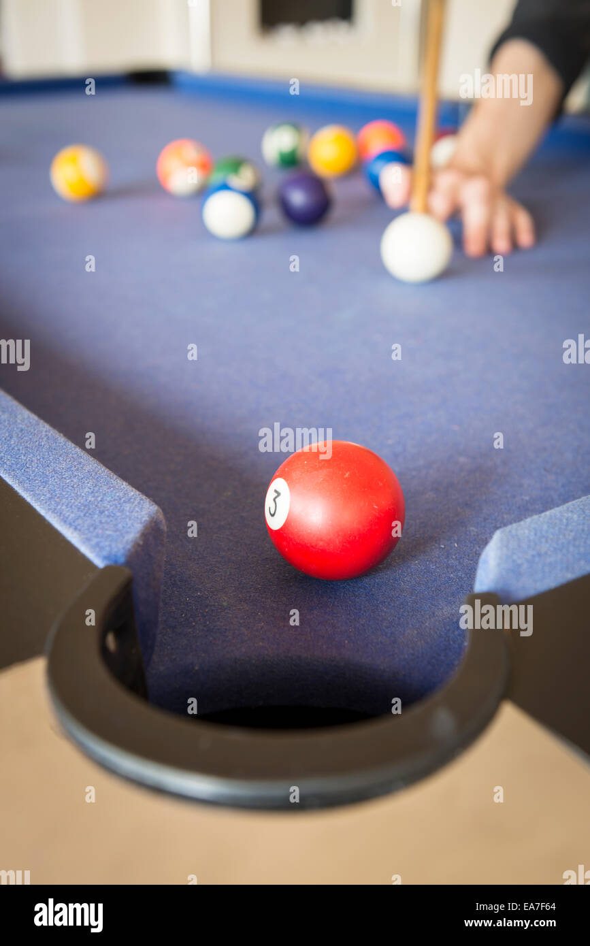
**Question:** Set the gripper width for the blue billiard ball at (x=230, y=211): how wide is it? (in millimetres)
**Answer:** 53 mm

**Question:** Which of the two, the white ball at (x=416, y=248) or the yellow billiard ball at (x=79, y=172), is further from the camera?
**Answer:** The yellow billiard ball

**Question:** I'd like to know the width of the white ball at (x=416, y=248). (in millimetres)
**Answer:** 57 mm

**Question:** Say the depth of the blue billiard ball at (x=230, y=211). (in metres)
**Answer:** 1.168 m

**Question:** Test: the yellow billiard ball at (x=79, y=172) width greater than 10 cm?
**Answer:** No

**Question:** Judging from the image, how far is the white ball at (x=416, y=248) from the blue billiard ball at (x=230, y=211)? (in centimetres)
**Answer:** 20.6 cm

